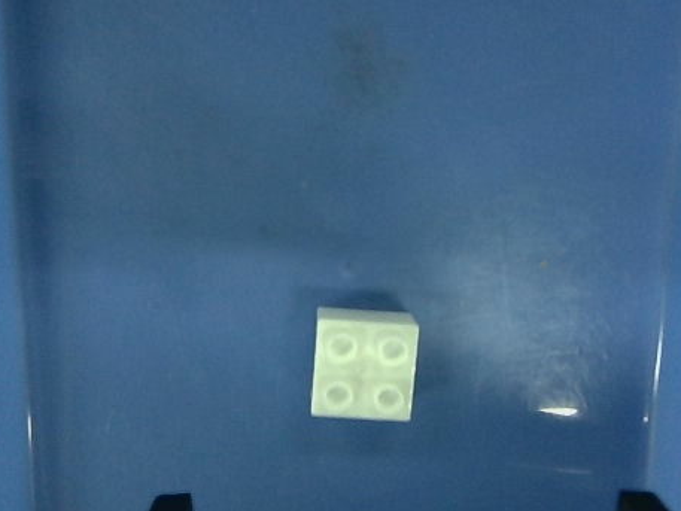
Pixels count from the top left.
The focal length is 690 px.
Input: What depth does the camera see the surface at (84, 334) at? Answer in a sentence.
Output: The camera is 23.2 cm from the surface at (84, 334).
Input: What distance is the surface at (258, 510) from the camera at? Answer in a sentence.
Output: It's roughly 24.4 cm from the lens.
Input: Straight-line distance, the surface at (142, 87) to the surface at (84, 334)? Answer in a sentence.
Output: It comes to 8.4 cm.
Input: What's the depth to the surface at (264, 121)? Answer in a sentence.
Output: The camera is 22.4 cm from the surface at (264, 121).
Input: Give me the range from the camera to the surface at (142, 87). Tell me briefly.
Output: 22.1 cm, roughly.
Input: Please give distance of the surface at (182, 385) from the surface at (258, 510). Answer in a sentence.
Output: It's about 5.3 cm.
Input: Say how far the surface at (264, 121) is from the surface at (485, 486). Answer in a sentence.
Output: I get 14.9 cm.
